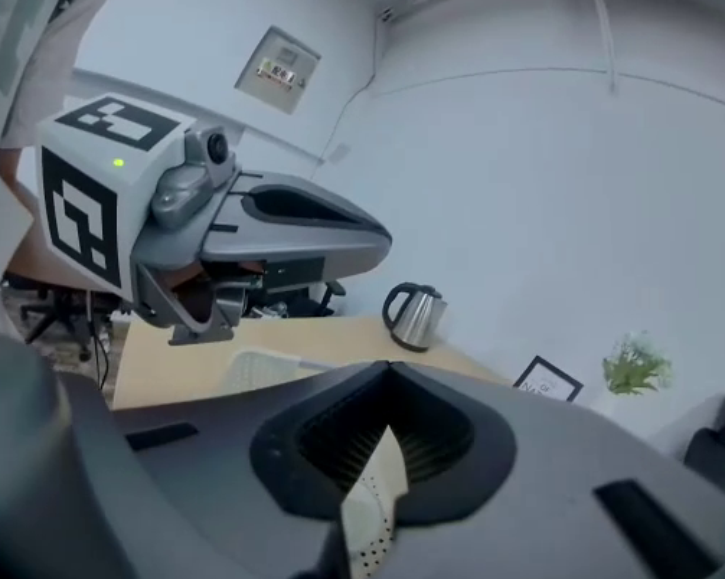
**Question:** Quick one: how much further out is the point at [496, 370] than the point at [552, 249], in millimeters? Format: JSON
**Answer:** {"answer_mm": 131}

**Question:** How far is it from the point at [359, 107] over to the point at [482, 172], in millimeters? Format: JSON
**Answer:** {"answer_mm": 1131}

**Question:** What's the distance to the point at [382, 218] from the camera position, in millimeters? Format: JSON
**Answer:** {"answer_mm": 1079}

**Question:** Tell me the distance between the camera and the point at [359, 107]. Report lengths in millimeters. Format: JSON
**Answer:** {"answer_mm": 1256}

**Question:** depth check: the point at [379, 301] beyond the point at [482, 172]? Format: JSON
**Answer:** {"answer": true}

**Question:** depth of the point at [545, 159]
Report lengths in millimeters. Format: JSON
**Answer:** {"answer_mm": 534}

